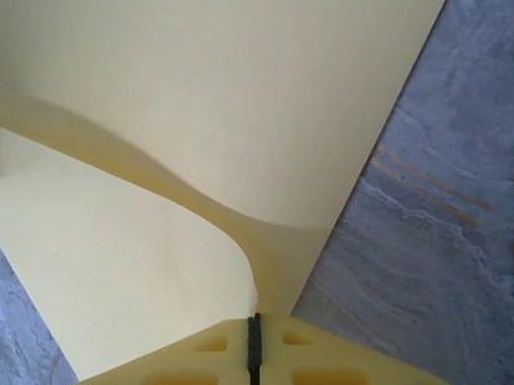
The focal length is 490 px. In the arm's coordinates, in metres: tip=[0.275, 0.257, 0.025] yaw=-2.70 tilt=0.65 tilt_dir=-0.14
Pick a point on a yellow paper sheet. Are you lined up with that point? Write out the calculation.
Yellow paper sheet: pixel (205, 26)
Going straight down, the gripper lands at: (283, 318)
Offset right in the image ≈ -0.015 m
Offset up in the image ≈ 0.061 m
Image right, in the arm's axes = (cos(yaw), sin(yaw)) = (cos(-2.70), sin(-2.70)) = (-0.904, -0.427)
Image up, in the arm's axes = (-sin(yaw), cos(yaw)) = (0.427, -0.904)
Move = offset right × image right + offset up × image up = -0.015 × (-0.904, -0.427) + 0.061 × (0.427, -0.904) = (0.040, -0.049) m
Target = tip + move = (0.275, 0.257) + (0.040, -0.049) = (0.315, 0.208) m
Distance to move = √(0.040² + (-0.049)²) = 0.063 m
Lined up (within 0.02 m)? 0.063 ≥ 0.02, so no
